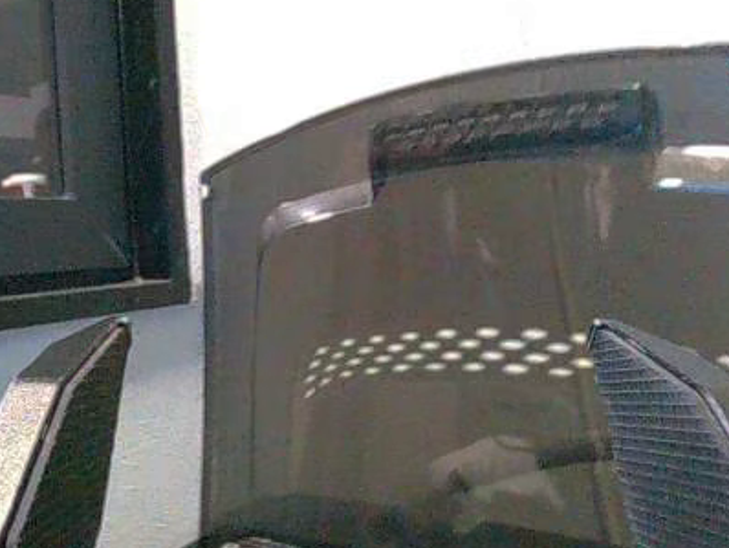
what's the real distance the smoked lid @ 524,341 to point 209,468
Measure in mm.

about 231 mm

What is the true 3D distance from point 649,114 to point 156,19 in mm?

about 474 mm

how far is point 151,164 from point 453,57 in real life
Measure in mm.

about 285 mm

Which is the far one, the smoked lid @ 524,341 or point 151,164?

point 151,164

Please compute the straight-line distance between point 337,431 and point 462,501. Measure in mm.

about 83 mm

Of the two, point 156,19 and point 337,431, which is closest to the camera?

point 337,431

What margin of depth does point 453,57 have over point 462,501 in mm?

about 156 mm

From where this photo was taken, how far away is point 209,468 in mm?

about 493 mm

